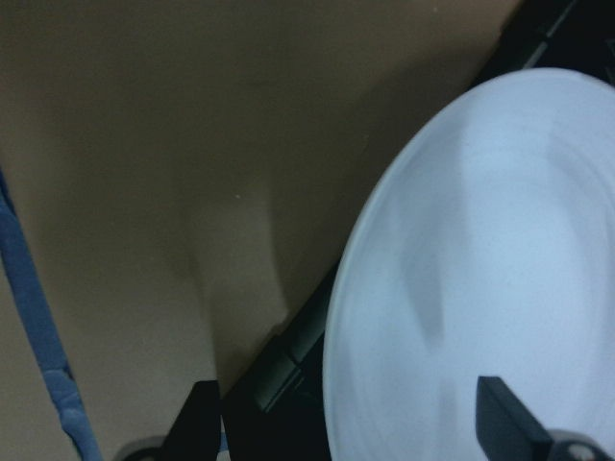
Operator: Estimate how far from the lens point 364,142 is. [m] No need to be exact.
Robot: 0.19 meters
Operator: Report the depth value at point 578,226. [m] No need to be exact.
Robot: 0.21 meters
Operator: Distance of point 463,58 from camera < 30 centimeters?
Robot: Yes
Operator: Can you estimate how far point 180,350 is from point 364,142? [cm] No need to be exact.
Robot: 12 centimeters
